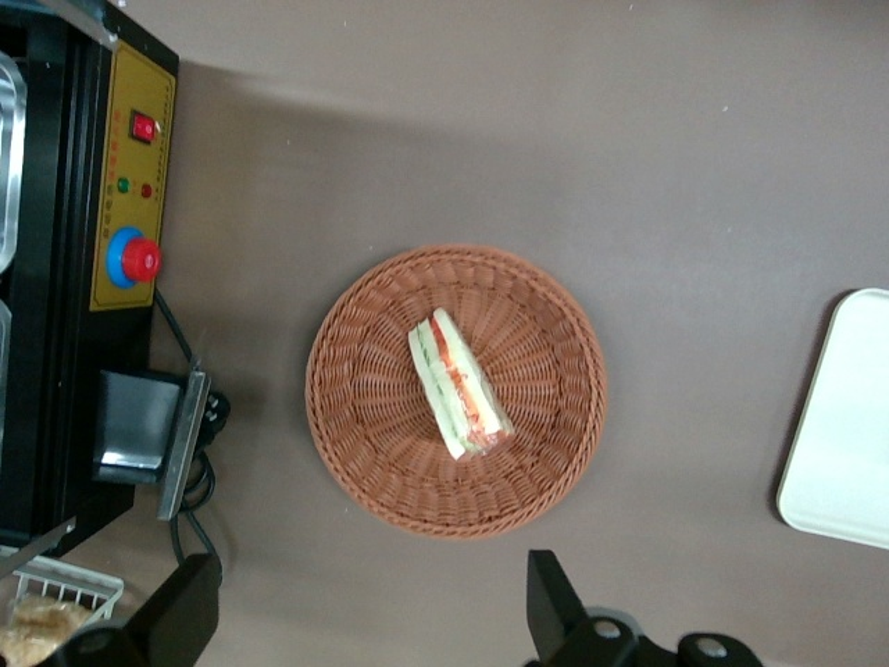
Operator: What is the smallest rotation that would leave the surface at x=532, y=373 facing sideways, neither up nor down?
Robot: ~88°
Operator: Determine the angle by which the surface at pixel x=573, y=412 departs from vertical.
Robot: ~32°
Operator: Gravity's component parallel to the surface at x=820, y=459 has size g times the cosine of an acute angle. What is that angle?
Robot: ~90°
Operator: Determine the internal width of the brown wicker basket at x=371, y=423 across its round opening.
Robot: ~11 inches
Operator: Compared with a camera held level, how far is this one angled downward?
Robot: ~84°
